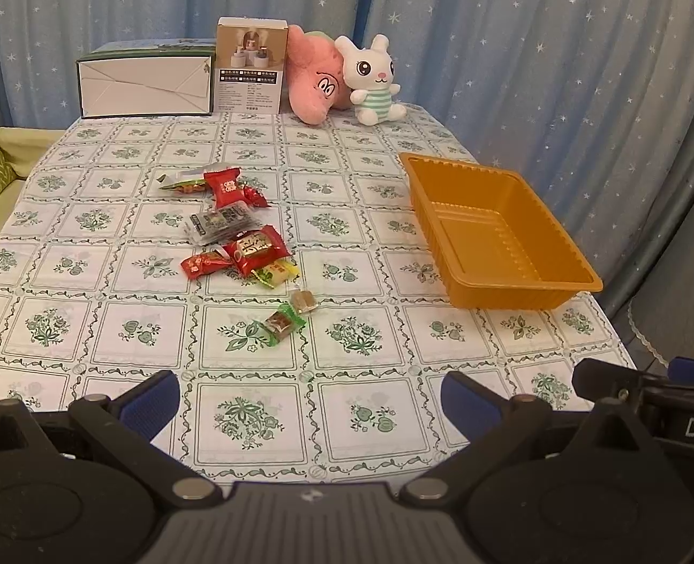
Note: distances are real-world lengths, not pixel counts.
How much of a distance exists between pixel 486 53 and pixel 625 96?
0.476 m

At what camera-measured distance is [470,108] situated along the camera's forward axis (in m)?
0.999

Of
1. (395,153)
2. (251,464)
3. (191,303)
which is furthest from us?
(395,153)

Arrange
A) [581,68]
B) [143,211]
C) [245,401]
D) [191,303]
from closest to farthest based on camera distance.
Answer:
[245,401] → [191,303] → [143,211] → [581,68]

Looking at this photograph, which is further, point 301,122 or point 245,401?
point 301,122

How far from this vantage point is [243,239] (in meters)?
0.401

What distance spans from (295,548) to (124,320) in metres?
0.347

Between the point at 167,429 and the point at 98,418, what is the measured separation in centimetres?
22.8

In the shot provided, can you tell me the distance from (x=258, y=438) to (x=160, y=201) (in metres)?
0.339

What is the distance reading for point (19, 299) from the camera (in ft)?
1.020

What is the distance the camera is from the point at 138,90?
2.003ft

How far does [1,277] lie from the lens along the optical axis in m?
0.320

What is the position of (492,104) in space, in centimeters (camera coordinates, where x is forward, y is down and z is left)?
(98.0, -48.5, -41.3)

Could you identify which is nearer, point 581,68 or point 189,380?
point 189,380

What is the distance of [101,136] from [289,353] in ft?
1.755

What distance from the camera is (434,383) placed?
1.160 ft

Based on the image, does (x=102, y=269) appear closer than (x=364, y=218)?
Yes

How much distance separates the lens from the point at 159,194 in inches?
18.85

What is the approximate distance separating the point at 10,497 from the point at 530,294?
0.454 m

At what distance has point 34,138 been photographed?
2.966 ft

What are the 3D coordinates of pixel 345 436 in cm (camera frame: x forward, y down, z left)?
(30.1, 12.2, 0.0)

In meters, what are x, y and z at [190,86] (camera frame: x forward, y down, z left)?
(0.635, -0.362, 0.281)

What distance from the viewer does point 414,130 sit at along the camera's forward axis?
2.609ft
